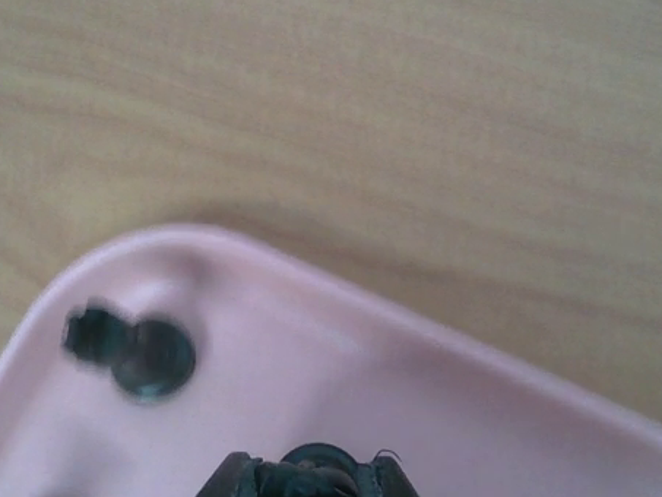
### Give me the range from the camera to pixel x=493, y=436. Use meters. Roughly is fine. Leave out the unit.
0.10

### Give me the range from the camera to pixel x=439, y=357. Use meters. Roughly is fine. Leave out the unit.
0.10

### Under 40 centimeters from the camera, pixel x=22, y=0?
yes

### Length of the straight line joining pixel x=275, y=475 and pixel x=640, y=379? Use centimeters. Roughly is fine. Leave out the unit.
7

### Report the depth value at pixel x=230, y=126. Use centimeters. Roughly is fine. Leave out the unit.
14

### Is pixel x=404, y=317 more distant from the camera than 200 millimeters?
no

